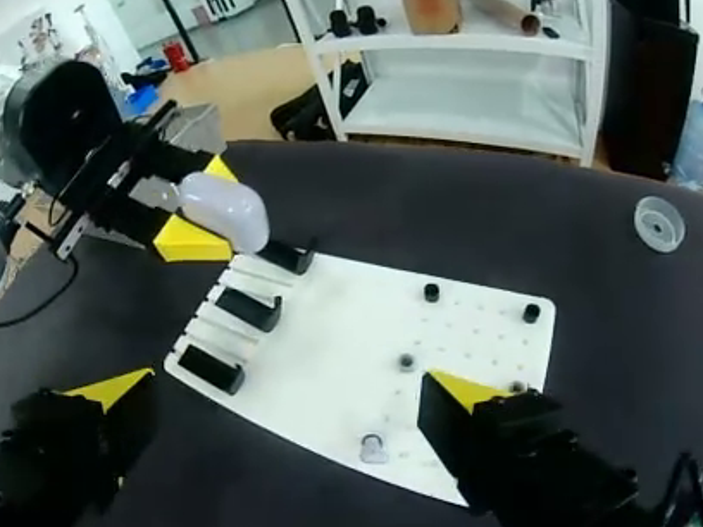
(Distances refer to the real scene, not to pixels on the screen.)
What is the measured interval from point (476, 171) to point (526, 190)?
2.34 inches

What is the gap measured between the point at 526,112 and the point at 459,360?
1.525 m

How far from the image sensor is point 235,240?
7.12 inches

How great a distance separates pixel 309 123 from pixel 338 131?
0.158 metres

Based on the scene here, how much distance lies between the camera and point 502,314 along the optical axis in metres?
0.258

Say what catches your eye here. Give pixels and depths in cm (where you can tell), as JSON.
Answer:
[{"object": "case", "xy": [221, 210], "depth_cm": 17.1}, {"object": "small clear round lid", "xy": [660, 221]}, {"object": "board", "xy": [476, 348], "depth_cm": 24.7}]

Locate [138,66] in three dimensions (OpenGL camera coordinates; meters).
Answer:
(-2.840, 2.742, -3.845)

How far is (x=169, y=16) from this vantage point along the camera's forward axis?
3.242 m

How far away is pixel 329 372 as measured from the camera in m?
0.260

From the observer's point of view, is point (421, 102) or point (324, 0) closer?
point (421, 102)

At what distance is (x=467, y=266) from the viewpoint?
29.7cm

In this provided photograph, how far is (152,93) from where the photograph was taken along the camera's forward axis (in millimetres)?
3118

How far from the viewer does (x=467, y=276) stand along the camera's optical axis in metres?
0.292

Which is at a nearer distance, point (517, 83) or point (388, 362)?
point (388, 362)

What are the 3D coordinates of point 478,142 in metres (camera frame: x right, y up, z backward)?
(0.540, 0.495, -1.399)

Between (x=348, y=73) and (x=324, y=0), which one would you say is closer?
(x=348, y=73)

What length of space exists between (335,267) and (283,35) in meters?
3.790

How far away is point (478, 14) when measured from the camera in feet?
3.802
